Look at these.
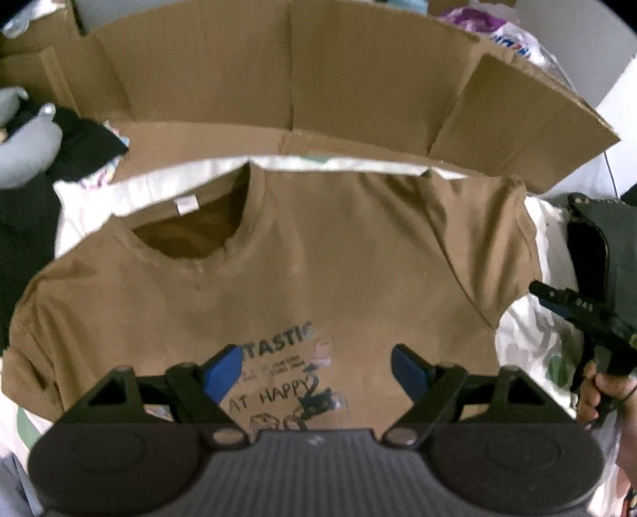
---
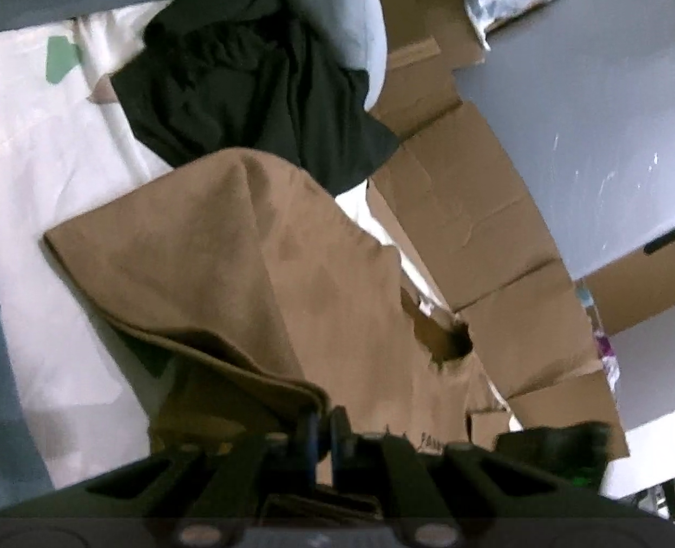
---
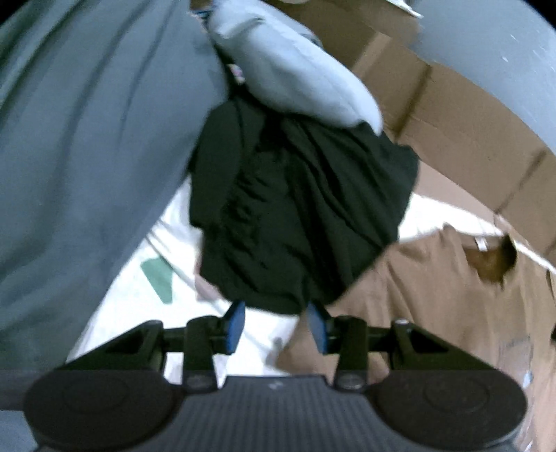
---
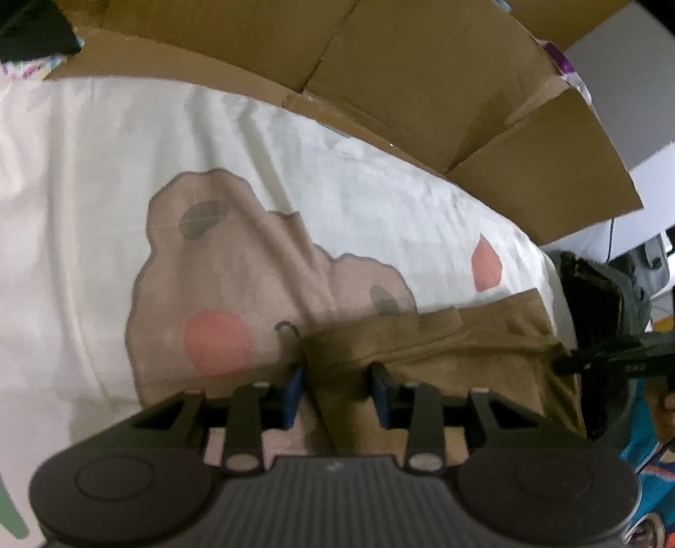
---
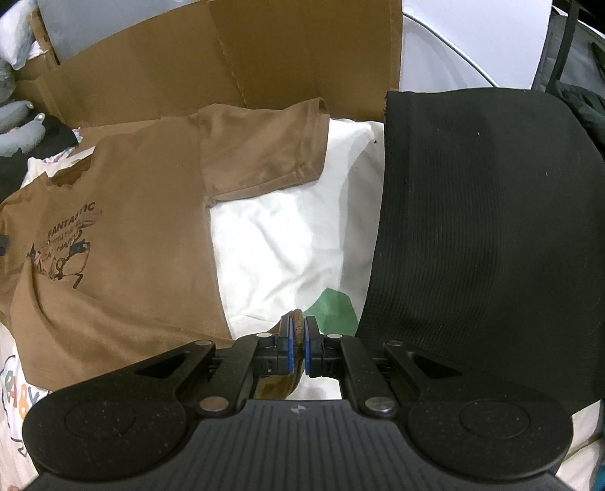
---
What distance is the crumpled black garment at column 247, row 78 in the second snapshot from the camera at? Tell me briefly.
Somewhere near 31.2 cm.
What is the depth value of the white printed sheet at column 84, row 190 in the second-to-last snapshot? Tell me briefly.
It's roughly 13.5 cm from the lens.
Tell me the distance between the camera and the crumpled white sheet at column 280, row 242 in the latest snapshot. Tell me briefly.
26.5 cm from the camera.
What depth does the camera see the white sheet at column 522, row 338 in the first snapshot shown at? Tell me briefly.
Depth: 33.4 cm.
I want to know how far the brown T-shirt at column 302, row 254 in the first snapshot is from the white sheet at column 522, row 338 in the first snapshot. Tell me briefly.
Around 31.7 cm, point to point.
